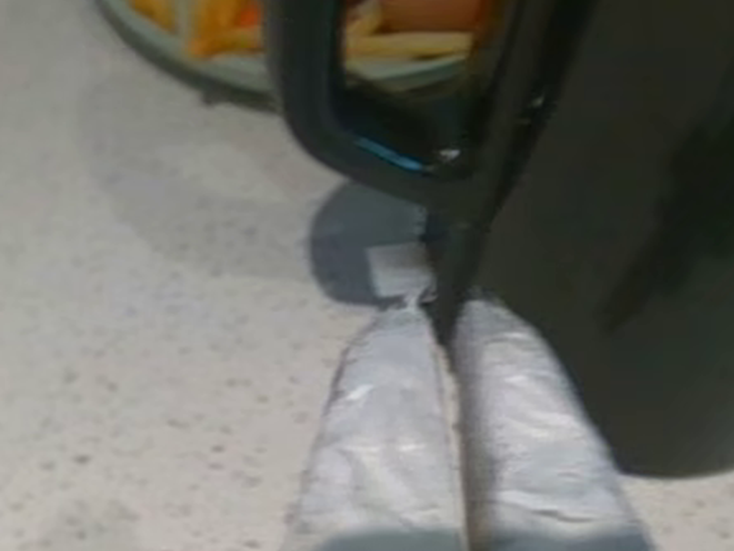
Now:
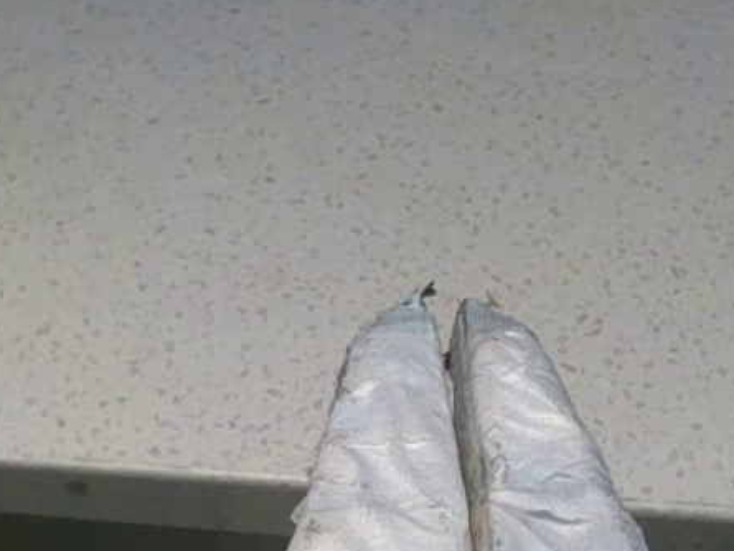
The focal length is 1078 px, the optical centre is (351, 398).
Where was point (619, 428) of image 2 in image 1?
out of view
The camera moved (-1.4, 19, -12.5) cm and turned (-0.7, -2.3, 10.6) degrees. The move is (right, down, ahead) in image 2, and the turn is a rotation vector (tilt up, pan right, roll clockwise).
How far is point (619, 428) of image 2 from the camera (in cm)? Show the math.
Match in image 1: out of view, so can't triangulate
Depth by eye ≈ 33.5 cm
